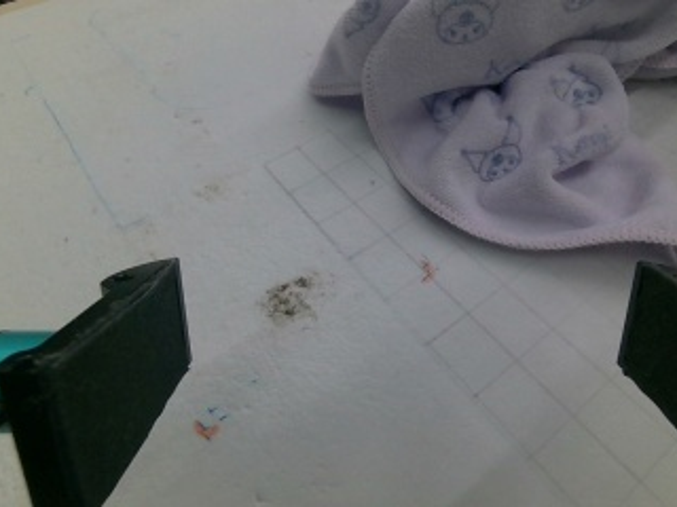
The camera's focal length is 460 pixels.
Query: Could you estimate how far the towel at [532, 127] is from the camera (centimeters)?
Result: Roughly 18.7 centimeters
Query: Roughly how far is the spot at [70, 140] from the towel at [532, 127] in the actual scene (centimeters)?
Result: Roughly 23.0 centimeters
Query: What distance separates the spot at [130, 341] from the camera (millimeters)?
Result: Roughly 75 millimeters
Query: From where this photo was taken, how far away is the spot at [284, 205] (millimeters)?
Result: Roughly 207 millimeters
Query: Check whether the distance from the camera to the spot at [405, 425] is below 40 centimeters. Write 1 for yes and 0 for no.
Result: 1
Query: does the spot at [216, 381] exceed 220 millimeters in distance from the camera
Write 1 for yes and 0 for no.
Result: 0
